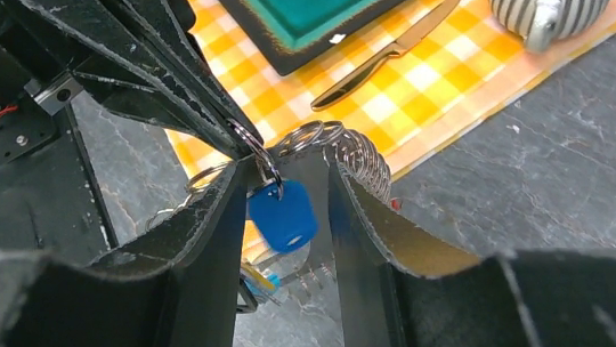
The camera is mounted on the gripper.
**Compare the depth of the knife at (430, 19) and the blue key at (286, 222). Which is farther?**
knife

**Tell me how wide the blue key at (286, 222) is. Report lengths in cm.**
2.0

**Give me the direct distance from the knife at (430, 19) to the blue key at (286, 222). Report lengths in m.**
0.359

